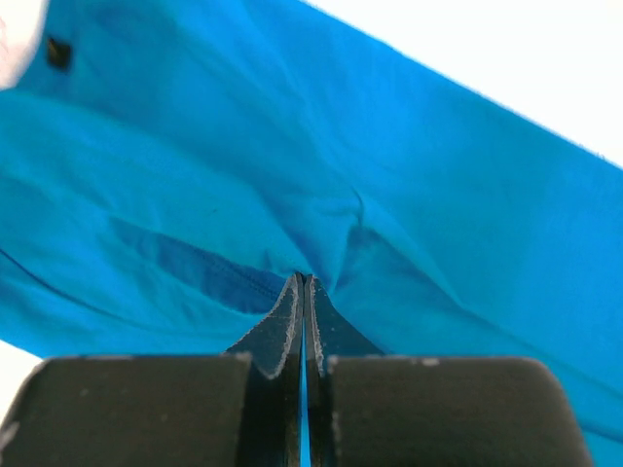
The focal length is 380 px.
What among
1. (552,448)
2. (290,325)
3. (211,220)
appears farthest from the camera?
(211,220)

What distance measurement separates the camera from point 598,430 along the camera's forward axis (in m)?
0.207

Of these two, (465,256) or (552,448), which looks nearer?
(552,448)

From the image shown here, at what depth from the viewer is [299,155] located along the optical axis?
216 mm

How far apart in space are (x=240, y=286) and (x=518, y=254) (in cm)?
15.7

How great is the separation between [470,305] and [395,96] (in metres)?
0.126

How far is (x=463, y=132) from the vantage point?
0.220m

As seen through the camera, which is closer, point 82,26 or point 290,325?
point 290,325

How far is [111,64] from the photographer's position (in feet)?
0.717

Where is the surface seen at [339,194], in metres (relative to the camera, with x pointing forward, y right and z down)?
(0.214, 0.017, -0.023)

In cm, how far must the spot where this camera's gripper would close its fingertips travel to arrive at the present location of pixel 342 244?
6.3

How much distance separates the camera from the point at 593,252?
217 millimetres

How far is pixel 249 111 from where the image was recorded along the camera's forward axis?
8.58 inches

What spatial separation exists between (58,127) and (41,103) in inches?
0.76

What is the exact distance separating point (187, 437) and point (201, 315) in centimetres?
18.4

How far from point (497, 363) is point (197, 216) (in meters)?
0.192

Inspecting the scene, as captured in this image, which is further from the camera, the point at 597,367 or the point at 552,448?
the point at 597,367

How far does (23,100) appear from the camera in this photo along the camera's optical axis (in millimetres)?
211

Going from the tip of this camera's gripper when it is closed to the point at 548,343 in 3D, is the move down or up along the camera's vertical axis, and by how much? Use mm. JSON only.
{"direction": "down", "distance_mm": 40}

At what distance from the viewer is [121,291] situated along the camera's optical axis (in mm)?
206

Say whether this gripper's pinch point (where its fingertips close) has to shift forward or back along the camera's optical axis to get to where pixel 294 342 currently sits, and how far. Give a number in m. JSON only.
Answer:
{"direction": "back", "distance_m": 0.064}

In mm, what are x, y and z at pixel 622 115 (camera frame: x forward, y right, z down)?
(227, 188, -72)

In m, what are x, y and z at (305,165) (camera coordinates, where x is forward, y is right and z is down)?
(0.216, -0.003, -0.039)

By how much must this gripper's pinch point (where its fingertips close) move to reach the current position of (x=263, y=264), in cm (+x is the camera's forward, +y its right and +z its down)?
(5.6, -2.3, -0.5)

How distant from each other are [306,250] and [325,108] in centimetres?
8.3

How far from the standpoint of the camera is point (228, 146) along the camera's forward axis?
0.217 metres

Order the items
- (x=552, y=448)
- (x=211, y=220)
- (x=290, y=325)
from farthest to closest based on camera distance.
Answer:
(x=211, y=220) → (x=290, y=325) → (x=552, y=448)
